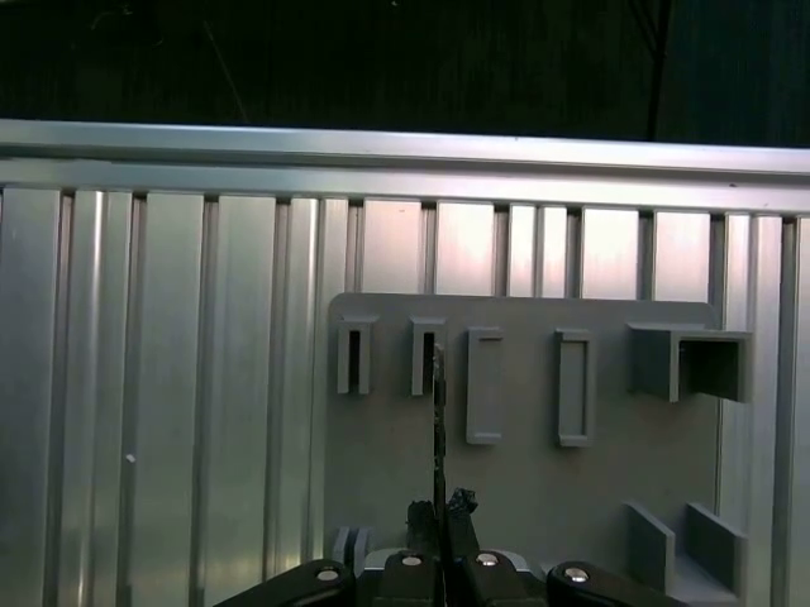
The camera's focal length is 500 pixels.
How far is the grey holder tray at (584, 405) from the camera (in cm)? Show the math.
Real size ~ 20.7 cm
Edges: (326, 442), (715, 454)
Size in the image = sqrt((715 - 326)**2 + (454 - 442)**2) = 389 px
Distance = focal length * real size / size in the image = 500 * 20.7 / 389 = 26.6 cm
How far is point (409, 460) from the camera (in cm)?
26.4
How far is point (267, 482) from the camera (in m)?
0.27
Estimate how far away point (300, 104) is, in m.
1.06
